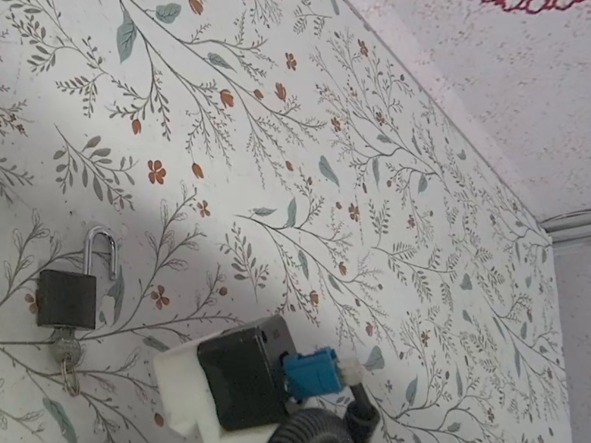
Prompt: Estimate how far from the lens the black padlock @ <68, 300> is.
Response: 24.6 cm.

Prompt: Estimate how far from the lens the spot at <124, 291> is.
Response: 29.1 cm.

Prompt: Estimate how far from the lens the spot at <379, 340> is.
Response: 50.6 cm.

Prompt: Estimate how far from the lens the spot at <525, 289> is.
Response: 82.2 cm.

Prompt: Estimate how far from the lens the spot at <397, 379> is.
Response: 51.6 cm.

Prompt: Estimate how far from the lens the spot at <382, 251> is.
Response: 55.0 cm.

